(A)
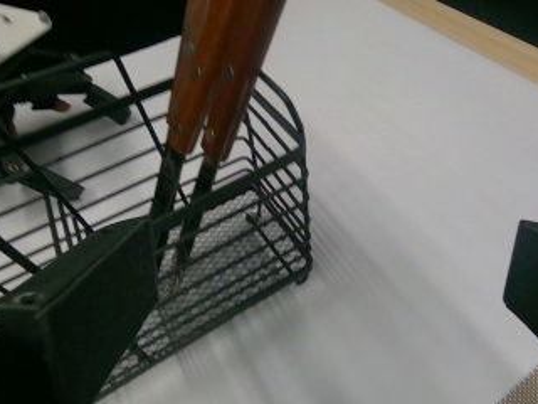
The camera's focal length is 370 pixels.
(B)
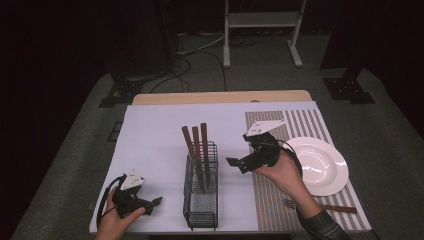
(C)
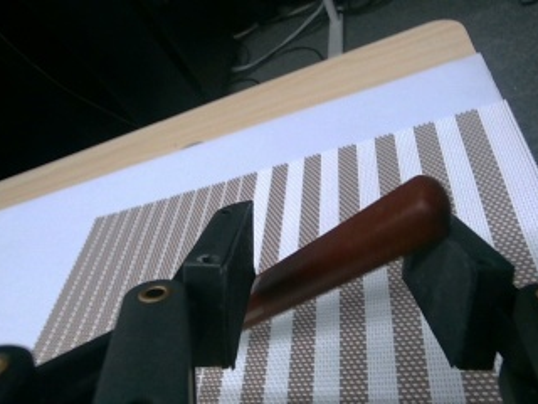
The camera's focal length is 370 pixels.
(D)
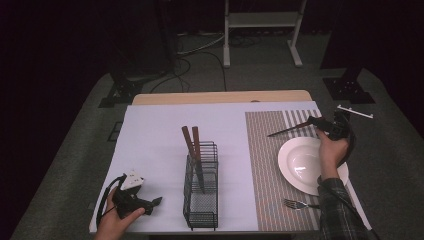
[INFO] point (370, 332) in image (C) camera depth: 147 millimetres
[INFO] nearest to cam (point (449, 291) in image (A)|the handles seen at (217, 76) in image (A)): The handles seen at (217, 76) in image (A)
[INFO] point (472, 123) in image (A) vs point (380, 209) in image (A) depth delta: 43 millimetres
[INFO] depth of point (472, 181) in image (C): 166 millimetres
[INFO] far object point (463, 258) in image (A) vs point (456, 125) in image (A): Point (456, 125) in image (A)
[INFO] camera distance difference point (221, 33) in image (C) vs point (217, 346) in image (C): 1731 millimetres
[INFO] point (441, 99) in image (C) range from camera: 205 millimetres
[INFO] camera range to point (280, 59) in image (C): 1812 millimetres
